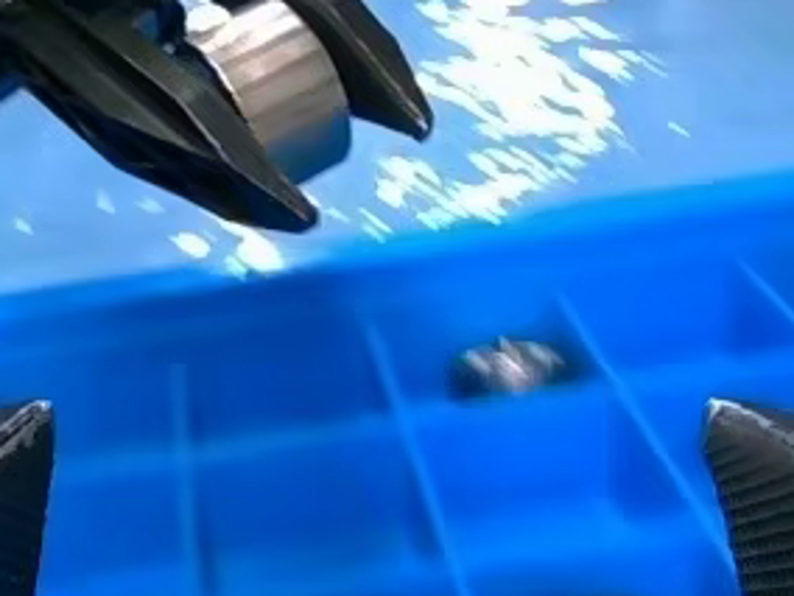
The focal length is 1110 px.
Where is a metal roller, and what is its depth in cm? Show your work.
Location: (269, 60)
Endpoints: (232, 13), (340, 160)
Apparent size = √((340 - 232)² + (160 - 13)²) = 182 px
Real size ≈ 3.5 cm
Distance from the camera = focal length · real size / apparent size = 1110 · 3.5 / 182 = 21.3 cm
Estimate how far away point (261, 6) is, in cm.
21.5
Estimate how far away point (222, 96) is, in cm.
20.1
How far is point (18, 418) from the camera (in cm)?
9.7
